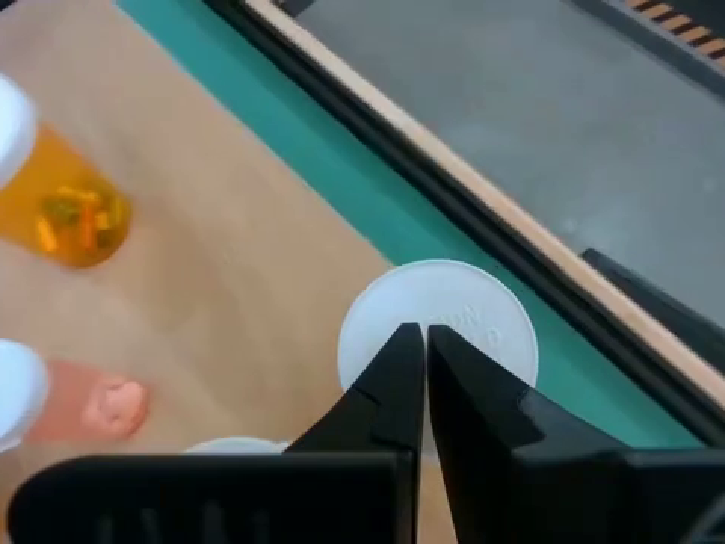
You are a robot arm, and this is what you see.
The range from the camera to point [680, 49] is 36.9 in.
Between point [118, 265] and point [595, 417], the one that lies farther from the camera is point [118, 265].
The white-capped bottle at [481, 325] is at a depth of 4.5 in.
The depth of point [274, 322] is 6.9 in.
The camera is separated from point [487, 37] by 39.2 in.
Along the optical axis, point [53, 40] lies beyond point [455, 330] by 4.7 in.
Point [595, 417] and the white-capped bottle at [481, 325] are 3.2 in apart.
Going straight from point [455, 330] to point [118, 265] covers 5.5 in.
